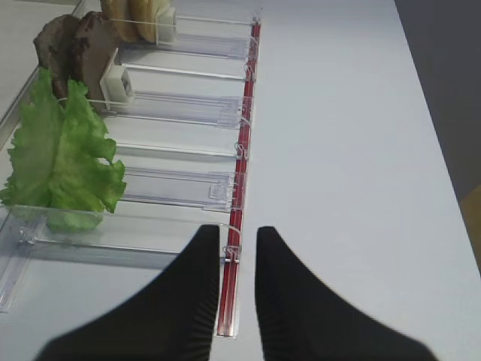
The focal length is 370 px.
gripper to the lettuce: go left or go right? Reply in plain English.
Confirmed: left.
